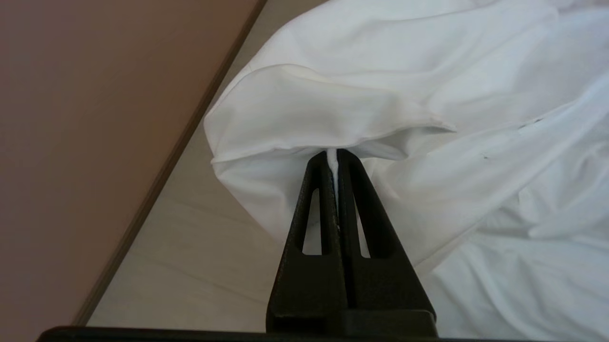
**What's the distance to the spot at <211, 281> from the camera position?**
Close to 0.931m.

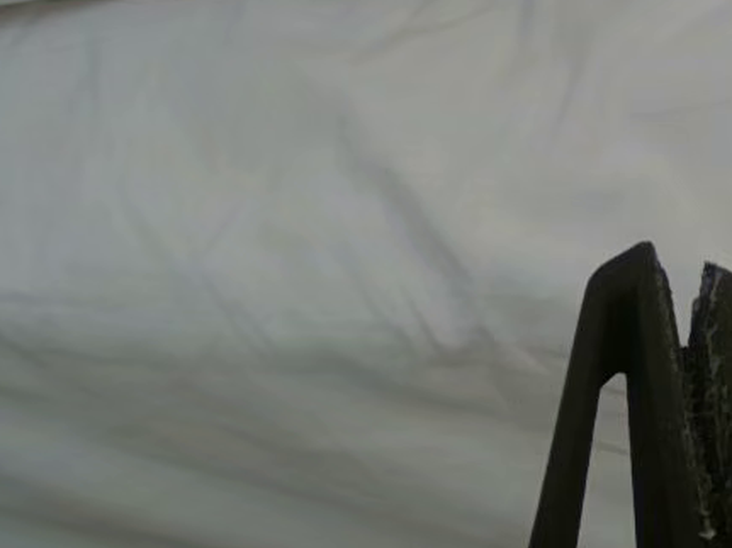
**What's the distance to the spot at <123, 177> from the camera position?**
Close to 0.334m.

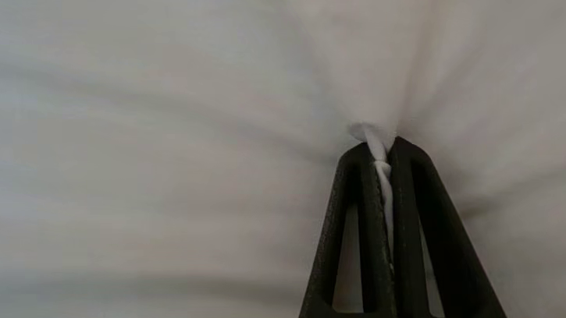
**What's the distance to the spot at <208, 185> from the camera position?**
Close to 0.167m.

